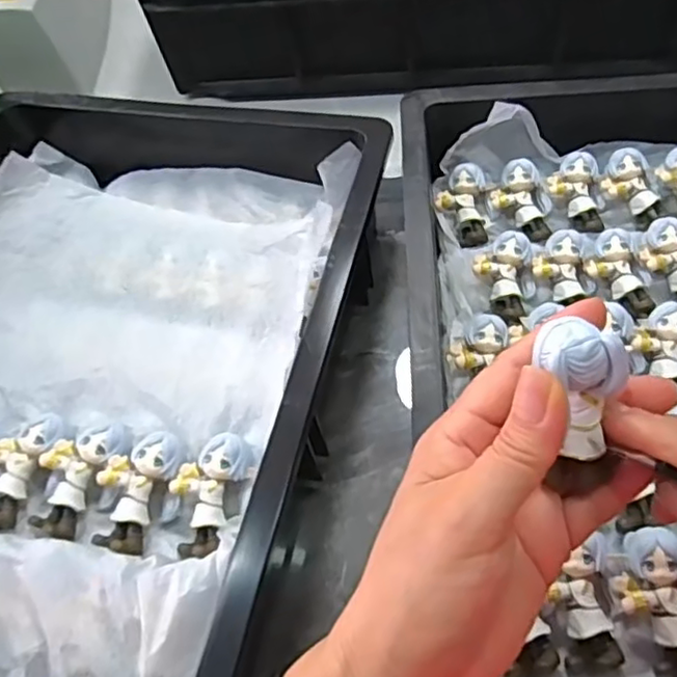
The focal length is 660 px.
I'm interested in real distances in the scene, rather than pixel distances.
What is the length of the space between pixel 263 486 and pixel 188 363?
130mm

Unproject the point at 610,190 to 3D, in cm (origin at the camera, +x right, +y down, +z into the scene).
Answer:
(19.5, -10.6, 44.7)

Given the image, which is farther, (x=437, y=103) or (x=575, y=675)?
(x=437, y=103)

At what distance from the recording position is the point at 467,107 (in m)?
0.456

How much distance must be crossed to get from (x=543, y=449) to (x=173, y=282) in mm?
328

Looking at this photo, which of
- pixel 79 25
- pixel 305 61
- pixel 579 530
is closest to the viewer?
pixel 579 530

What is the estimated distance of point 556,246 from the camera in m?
0.424

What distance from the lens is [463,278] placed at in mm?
439

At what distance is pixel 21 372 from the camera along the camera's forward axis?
0.447 metres

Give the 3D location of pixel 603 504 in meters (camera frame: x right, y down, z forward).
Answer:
(0.100, 0.062, 0.247)

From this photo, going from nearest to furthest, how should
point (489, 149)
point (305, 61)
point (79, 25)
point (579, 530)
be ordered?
point (579, 530) < point (489, 149) < point (305, 61) < point (79, 25)

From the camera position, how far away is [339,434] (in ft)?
1.421

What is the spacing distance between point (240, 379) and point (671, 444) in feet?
0.863

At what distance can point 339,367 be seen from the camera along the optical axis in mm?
460

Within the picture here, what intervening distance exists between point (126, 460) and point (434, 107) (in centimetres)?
30.0

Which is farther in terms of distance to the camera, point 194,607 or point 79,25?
point 79,25

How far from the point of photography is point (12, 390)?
441 millimetres

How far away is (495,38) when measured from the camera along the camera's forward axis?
54.5 cm

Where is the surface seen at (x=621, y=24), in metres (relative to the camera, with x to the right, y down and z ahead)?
(0.246, -0.274, 0.525)

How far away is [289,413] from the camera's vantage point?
1.116 ft

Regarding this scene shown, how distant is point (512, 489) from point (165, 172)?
405 millimetres

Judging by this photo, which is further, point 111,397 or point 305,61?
point 305,61

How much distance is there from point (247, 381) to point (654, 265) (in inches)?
10.64
